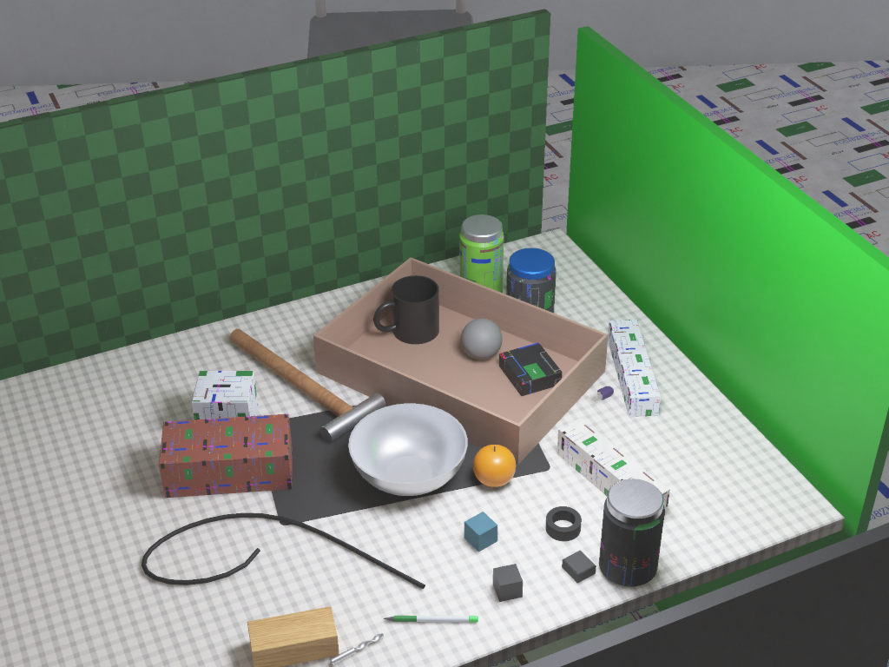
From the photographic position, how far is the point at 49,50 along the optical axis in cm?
422.4

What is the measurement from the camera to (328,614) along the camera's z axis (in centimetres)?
168.3

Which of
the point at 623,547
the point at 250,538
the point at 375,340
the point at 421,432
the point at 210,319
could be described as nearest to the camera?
the point at 623,547

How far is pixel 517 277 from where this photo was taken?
214.2 cm

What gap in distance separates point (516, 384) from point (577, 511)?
28.8 cm

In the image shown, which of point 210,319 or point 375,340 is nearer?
point 375,340

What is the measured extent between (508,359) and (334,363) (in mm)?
273

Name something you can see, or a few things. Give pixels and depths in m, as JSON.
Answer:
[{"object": "hammer", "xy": [311, 388], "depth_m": 2.056}, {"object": "ball", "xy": [481, 339], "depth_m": 2.096}]

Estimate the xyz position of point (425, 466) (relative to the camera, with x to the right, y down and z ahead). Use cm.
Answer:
(-2.7, 19.5, 194.3)

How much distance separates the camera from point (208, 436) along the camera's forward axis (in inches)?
75.02

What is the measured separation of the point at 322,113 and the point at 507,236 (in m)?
0.493

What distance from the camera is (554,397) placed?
1.977 meters

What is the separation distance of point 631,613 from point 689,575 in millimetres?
792

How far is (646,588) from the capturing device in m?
1.763

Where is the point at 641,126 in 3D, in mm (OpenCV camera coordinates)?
(314, -331, 2126)

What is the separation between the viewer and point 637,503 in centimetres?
170.3

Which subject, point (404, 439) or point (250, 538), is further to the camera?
point (404, 439)

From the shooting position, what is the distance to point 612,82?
2.173 m
